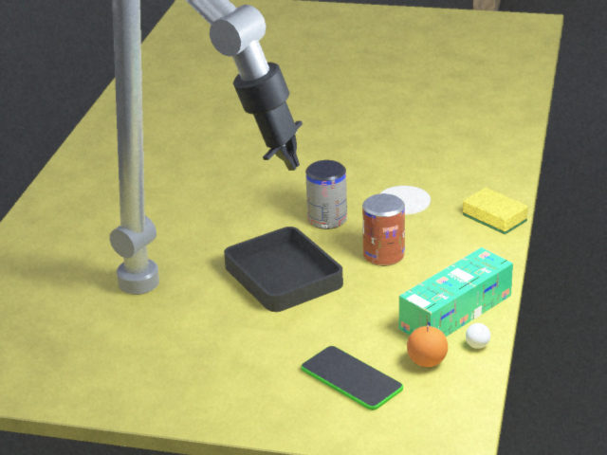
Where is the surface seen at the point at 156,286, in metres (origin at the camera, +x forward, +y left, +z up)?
(2.288, 0.256, -0.103)

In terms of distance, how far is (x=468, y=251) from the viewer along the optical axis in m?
2.356

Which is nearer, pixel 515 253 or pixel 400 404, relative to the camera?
pixel 400 404

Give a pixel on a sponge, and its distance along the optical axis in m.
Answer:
[495, 210], 2.407 m

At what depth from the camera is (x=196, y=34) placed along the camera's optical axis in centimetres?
321.2

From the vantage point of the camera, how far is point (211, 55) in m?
3.106

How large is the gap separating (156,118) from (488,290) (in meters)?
0.968

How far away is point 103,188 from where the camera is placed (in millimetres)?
2595

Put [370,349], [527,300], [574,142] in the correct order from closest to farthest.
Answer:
[370,349], [527,300], [574,142]

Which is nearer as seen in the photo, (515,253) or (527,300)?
(515,253)

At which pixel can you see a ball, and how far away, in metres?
(477,336), 2.092 metres

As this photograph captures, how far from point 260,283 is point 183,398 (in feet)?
1.055

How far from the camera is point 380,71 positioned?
118.08 inches

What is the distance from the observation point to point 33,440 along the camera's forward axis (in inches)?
115.79

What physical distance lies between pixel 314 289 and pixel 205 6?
1.937 ft

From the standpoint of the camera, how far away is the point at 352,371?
6.776ft

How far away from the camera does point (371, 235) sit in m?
2.297

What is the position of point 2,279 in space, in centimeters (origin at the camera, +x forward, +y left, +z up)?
(233.5, 53.3, -9.1)

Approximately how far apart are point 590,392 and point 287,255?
998 millimetres
